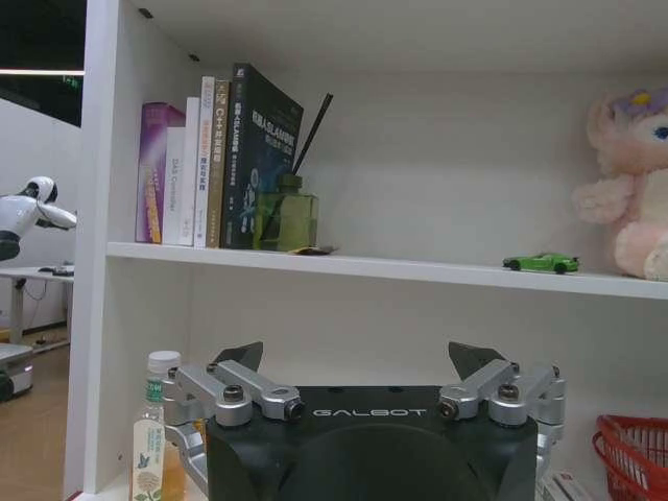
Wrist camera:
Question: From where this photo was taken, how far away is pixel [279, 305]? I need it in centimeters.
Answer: Estimated at 75.1 cm.

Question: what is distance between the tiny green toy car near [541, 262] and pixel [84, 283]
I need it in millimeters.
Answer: Roughly 820 mm.

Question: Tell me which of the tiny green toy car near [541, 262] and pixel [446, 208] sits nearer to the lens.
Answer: That's the tiny green toy car near [541, 262].

